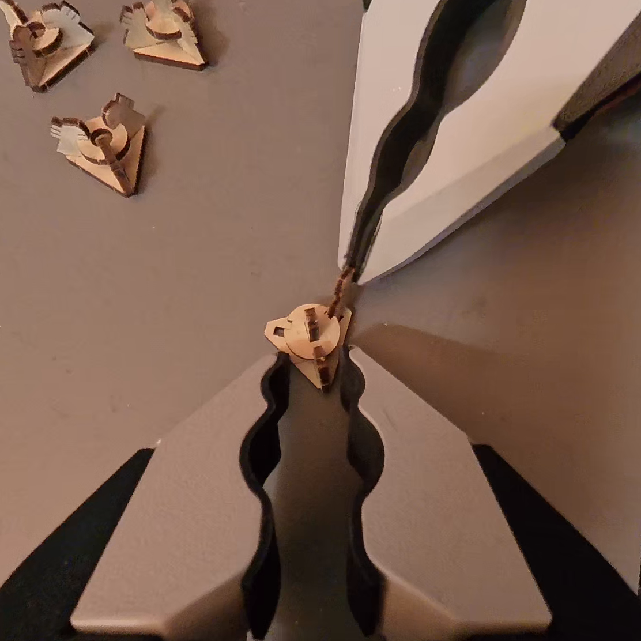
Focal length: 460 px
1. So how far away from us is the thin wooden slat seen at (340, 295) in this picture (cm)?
Roughly 15.8 cm from the viewpoint.
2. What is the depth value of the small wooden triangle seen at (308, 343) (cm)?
About 14.7 cm.
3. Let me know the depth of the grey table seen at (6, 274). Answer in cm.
It's 16.5 cm away.
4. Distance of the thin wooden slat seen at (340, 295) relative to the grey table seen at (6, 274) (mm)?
About 115 mm, straight-line.
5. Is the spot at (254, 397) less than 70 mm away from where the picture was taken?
no
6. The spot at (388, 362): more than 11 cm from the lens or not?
yes
